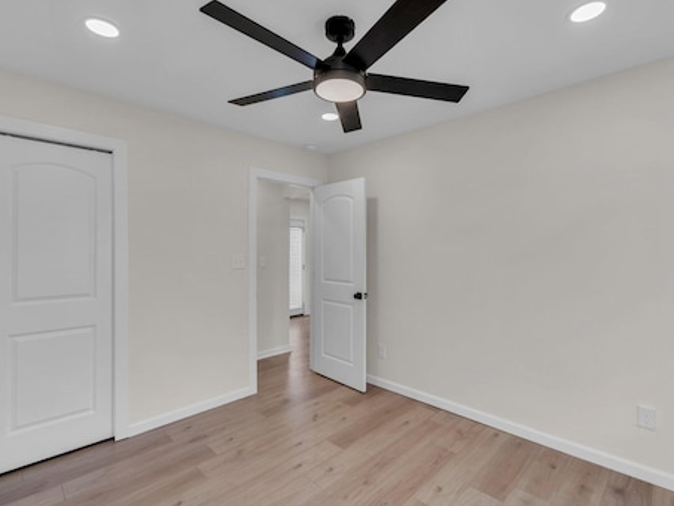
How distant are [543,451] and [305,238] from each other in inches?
211

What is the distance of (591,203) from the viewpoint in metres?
2.21

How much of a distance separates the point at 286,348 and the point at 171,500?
282 cm

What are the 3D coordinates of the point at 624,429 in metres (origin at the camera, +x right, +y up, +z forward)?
(1.73, -1.06, 2.09)

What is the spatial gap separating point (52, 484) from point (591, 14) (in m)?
3.73

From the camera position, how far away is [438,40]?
1.79 m

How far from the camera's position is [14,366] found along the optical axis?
220 centimetres

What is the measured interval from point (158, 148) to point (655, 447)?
149 inches

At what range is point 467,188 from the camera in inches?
111

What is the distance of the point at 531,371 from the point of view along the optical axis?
247cm

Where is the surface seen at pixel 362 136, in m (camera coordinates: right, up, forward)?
(0.24, 1.10, 3.31)

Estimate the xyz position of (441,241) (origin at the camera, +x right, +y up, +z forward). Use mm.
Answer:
(887, 96, 2980)

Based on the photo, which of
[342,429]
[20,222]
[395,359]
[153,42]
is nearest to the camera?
[153,42]

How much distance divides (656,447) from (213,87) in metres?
3.43

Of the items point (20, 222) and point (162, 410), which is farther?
point (162, 410)

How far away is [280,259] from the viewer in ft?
15.5

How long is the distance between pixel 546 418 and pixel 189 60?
3.20 meters

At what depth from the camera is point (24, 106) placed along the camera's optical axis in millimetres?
2190

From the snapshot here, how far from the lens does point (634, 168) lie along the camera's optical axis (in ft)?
6.70

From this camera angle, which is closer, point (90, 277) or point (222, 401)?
point (90, 277)

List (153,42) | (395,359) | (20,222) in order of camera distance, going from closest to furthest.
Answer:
(153,42)
(20,222)
(395,359)

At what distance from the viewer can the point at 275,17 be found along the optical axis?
5.31 ft
